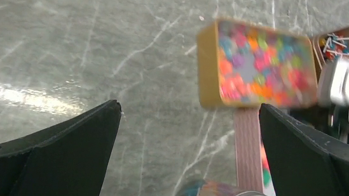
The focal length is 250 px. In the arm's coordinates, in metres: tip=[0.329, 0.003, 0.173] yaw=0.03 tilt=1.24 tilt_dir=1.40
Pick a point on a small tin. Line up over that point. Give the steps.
Small tin: at (210, 67)
Where the gripper would land: (124, 129)
Error right in the picture: about 0.095 m
Error up in the picture: about 0.082 m
Picture right, in the arm's axes = (cos(yaw), sin(yaw)) = (cos(0.03), sin(0.03)) = (1.000, 0.030)
Picture up, in the arm's axes = (-sin(yaw), cos(yaw)) = (-0.030, 1.000)
Move = error right * picture right + error up * picture up = 0.095 * (1.000, 0.030) + 0.082 * (-0.030, 1.000) = (0.093, 0.085) m
New position = tip + move = (0.329, 0.003) + (0.093, 0.085) = (0.422, 0.088) m
Length of the move = sqrt(0.093^2 + 0.085^2) = 0.126 m
Already lined up (within 0.02 m)? 0.126 >= 0.02, so no
